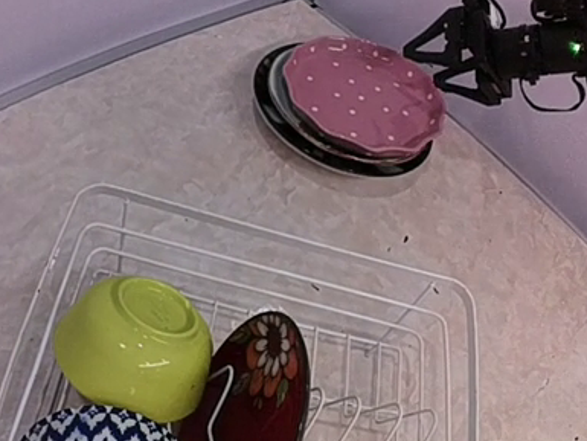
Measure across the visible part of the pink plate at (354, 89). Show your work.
True size ≈ 18.8 cm
Edge pixels: (290, 58), (438, 132)
Size in the image = √((438 - 290)² + (132 - 58)²) = 165 px
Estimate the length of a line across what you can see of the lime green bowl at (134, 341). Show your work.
True size ≈ 9.9 cm
Edge pixels: (61, 321), (208, 367)
Size in the image = √((208 - 61)² + (367 - 321)²) = 154 px
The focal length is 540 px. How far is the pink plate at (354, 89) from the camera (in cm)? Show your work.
Distance from the camera = focal length · true size / size in the image = 540 · 18.8 / 165 = 61.5 cm
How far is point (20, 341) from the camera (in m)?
0.39
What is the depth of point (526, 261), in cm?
58.7
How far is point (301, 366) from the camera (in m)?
0.30
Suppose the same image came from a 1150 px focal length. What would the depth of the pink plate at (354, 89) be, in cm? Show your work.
Distance from the camera = focal length · true size / size in the image = 1150 · 18.8 / 165 = 131.0 cm
